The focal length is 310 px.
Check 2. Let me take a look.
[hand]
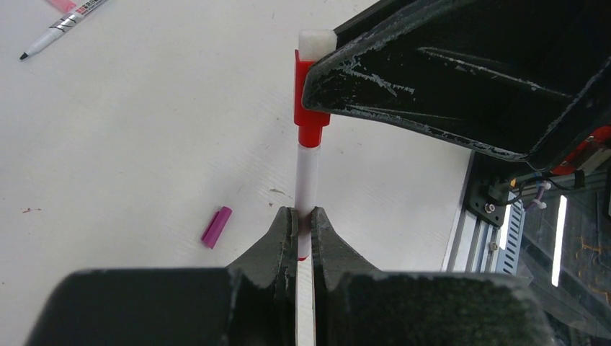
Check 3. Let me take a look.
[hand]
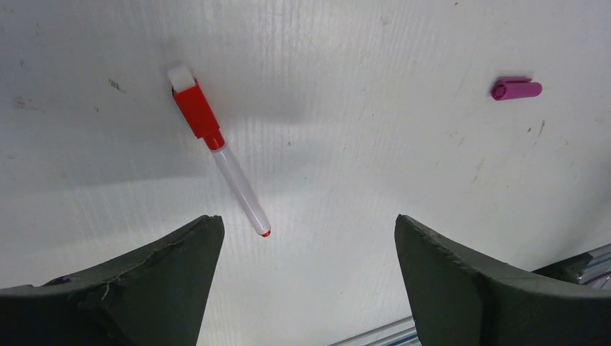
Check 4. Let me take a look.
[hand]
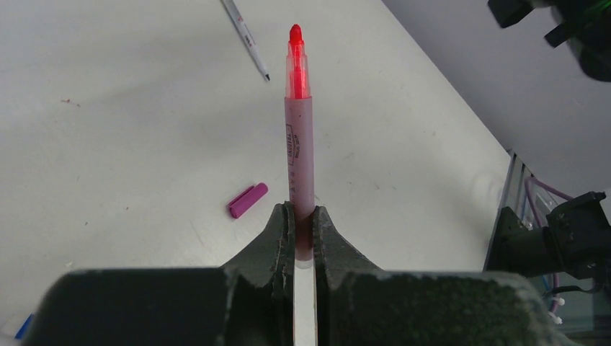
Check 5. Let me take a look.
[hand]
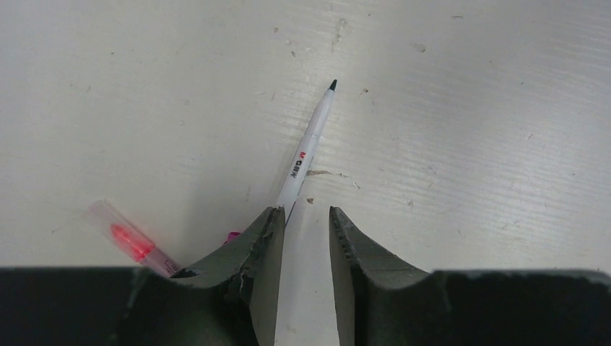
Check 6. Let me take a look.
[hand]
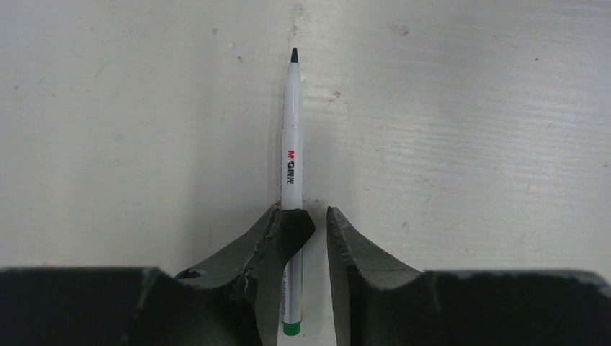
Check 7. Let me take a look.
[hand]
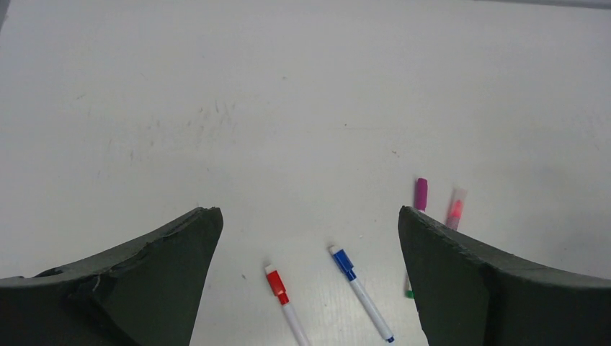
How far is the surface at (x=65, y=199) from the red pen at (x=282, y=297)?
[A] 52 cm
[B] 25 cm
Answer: B
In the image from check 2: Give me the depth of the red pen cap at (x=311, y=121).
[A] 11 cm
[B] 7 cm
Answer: A
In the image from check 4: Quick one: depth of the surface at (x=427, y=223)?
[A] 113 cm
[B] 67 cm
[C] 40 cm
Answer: C
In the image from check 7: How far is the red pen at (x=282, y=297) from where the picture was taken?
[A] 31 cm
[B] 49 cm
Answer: A
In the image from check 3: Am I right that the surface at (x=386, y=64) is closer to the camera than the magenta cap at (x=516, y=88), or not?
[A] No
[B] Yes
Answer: B
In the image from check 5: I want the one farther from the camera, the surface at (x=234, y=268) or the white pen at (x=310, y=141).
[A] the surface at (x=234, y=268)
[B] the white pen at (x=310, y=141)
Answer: B
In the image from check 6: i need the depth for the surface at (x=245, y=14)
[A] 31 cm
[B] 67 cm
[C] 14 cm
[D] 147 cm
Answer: C
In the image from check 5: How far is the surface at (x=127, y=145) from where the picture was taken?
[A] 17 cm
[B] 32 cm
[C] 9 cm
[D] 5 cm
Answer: A
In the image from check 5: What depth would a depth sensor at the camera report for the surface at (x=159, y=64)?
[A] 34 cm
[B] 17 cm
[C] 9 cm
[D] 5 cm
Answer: B
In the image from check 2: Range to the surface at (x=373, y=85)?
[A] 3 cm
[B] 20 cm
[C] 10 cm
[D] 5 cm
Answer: C
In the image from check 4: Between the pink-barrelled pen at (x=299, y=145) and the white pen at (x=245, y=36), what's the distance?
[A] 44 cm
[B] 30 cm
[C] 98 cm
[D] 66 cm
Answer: B
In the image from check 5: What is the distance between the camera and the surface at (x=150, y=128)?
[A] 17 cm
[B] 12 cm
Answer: A
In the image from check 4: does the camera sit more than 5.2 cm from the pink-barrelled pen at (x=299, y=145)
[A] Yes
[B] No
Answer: A
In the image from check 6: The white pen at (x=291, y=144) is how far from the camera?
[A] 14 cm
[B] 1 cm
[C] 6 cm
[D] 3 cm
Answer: A
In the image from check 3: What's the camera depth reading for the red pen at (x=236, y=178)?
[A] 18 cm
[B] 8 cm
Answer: A
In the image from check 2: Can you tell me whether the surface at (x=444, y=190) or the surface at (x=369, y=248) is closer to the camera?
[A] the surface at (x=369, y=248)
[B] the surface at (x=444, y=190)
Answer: A
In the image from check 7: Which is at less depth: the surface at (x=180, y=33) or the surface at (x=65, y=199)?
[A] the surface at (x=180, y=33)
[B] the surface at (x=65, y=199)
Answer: B
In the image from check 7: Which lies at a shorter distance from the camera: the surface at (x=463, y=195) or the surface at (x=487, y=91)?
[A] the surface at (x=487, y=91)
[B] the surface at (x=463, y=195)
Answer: B
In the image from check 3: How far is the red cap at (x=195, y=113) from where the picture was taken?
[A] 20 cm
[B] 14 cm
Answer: B
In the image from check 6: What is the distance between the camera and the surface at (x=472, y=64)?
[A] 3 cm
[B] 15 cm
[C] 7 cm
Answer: B
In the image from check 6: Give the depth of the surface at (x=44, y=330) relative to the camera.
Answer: 3 cm.
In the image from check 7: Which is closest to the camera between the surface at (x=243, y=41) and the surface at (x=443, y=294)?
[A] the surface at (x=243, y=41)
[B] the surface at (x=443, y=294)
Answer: B
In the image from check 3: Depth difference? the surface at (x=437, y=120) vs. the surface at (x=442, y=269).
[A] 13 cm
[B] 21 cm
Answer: A
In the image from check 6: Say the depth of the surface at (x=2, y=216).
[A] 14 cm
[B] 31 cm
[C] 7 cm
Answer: A
